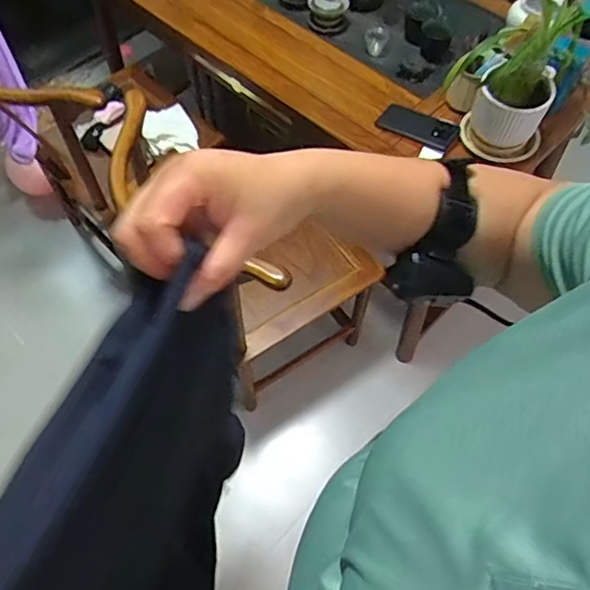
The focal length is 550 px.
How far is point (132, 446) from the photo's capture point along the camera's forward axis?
0.592 meters

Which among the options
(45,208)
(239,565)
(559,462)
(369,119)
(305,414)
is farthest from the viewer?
(45,208)

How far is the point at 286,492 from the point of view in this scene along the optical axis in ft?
5.186

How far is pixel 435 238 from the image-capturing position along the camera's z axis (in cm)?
43.2

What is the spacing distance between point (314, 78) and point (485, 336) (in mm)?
734

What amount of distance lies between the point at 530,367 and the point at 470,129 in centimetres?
95.4

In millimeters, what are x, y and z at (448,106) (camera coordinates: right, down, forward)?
(323, -400, 1188)

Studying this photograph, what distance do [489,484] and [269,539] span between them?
139.4cm

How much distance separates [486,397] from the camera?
0.994ft

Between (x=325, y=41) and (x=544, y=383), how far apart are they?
4.133 ft

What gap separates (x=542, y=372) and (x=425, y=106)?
3.404 feet

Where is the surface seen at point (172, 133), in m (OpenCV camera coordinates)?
(-0.339, -0.446, 1.524)

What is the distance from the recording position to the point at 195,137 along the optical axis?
60.44 inches

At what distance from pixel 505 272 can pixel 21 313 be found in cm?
176.7

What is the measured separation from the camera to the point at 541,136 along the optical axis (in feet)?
3.613

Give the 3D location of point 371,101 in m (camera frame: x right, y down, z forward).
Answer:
(0.171, -0.432, 1.251)

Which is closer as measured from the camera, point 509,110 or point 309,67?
point 509,110

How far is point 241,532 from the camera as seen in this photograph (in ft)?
4.905

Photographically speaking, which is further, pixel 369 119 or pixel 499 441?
pixel 369 119

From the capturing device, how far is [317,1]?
1.382 m

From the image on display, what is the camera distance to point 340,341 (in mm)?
1611

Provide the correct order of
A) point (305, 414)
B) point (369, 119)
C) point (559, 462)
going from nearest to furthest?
point (559, 462) < point (369, 119) < point (305, 414)

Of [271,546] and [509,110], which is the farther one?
[271,546]
